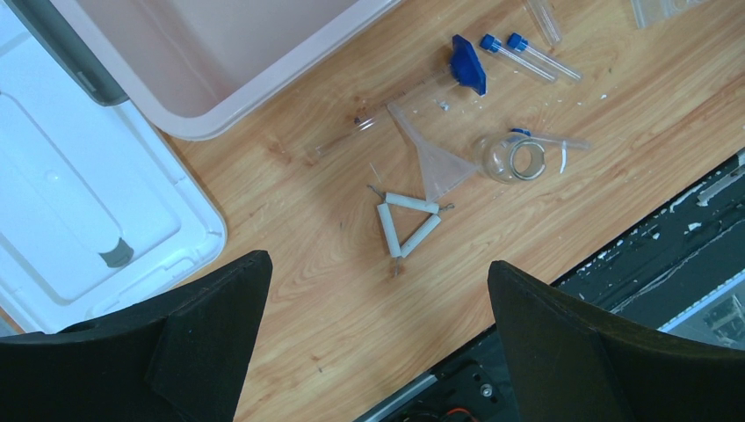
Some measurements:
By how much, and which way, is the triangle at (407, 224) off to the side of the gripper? right: 2.6 cm
